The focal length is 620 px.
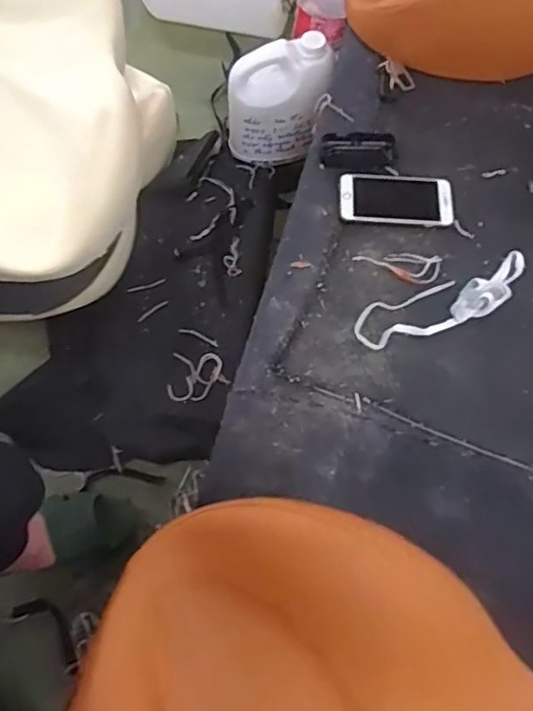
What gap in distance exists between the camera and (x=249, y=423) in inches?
32.07

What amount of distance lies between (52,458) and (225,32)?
1034mm

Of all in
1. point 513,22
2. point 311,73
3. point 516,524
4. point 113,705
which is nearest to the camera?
point 113,705

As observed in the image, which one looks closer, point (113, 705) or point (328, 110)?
point (113, 705)

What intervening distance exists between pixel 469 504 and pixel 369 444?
0.128 meters

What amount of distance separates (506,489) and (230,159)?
79.9 cm

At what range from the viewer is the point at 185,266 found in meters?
1.164

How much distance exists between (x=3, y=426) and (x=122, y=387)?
0.710ft

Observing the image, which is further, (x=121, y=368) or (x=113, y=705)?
(x=121, y=368)

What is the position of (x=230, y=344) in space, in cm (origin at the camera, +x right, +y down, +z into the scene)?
(-7.2, -2.8, 112.8)

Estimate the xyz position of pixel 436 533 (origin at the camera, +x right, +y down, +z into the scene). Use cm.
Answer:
(18.9, 19.7, 78.5)

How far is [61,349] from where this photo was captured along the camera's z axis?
1.130 m

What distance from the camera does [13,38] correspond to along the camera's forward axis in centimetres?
95.8

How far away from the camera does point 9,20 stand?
0.958 meters

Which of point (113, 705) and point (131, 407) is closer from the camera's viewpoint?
point (113, 705)

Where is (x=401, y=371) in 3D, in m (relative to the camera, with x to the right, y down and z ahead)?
(0.169, 0.013, 0.847)

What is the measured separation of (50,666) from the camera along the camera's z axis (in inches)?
38.75

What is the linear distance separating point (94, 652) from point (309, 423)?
35.5cm

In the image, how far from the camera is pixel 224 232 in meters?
1.197

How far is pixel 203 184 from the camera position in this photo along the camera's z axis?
1.225 meters

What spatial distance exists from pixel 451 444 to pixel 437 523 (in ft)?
0.316

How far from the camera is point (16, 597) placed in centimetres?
101.8

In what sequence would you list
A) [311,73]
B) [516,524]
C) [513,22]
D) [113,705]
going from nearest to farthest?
1. [113,705]
2. [516,524]
3. [513,22]
4. [311,73]
